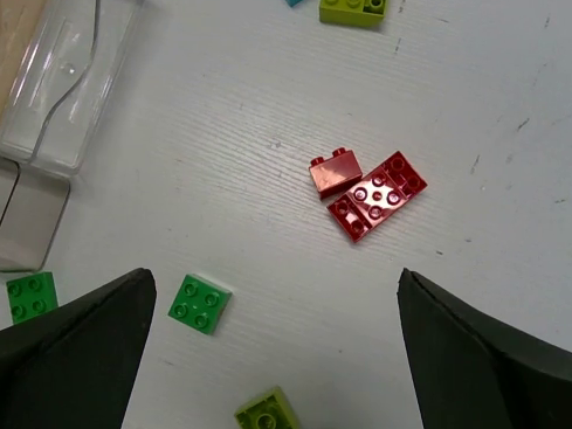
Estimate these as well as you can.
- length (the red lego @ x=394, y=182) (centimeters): 6
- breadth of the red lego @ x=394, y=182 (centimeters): 3
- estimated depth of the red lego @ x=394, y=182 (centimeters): 31
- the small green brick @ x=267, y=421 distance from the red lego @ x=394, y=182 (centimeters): 18
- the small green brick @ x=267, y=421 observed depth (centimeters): 30
